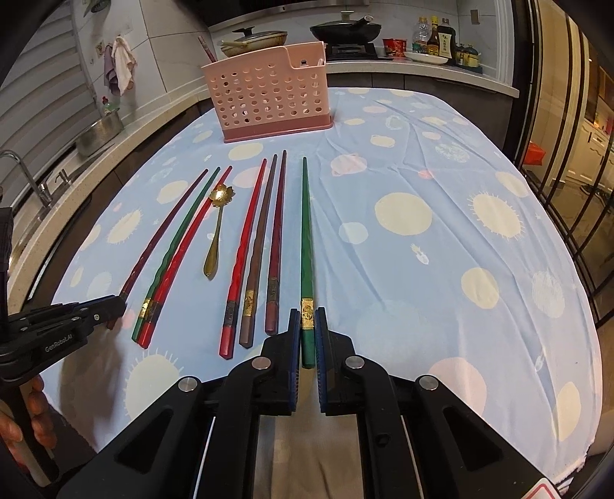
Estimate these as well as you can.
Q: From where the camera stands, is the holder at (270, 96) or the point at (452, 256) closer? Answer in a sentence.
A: I'd say the point at (452, 256).
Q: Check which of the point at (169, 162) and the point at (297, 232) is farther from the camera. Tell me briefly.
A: the point at (169, 162)
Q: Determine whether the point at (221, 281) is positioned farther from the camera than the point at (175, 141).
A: no
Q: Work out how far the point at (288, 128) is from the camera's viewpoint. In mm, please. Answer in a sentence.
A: The depth is 331 mm.
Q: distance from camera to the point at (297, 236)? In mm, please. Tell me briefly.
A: Looks like 191 mm.
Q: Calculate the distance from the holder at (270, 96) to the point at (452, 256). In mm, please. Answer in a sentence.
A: I'd say 317 mm.
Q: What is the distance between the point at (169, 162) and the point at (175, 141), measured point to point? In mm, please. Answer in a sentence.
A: That's roughly 135 mm.
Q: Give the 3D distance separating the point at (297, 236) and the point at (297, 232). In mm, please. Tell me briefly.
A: About 5 mm, straight-line.
